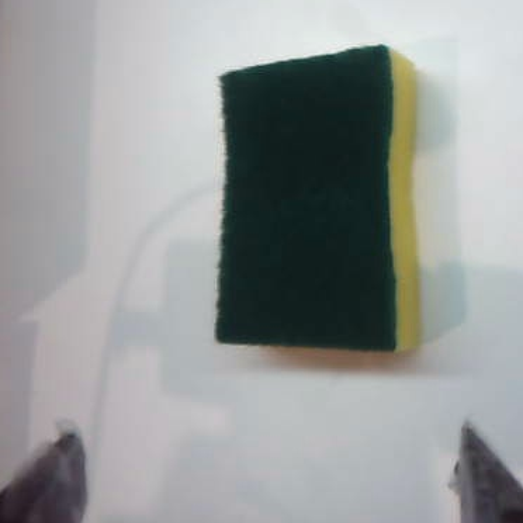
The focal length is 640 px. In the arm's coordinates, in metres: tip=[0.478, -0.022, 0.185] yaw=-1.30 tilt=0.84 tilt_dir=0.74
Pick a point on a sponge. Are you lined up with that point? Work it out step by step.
Sponge: pixel (318, 241)
Spot straight below the gripper: (500, 362)
Gap right in the image ≈ -0.055 m
Gap up in the image ≈ 0.040 m
Image right, in the arm's axes = (cos(yaw), sin(yaw)) = (cos(-1.30), sin(-1.30)) = (0.267, -0.964)
Image up, in the arm's axes = (-sin(yaw), cos(yaw)) = (0.964, 0.267)
Move = gap right × image right + gap up × image up = -0.055 × (0.267, -0.964) + 0.040 × (0.964, 0.267) = (0.024, 0.064) m
New position = tip + move = (0.478, -0.022) + (0.024, 0.064) = (0.502, 0.042) m
Distance to move = √(0.024² + 0.064²) = 0.068 m
Lined up (within 0.02 m)? 0.068 ≥ 0.02, so no
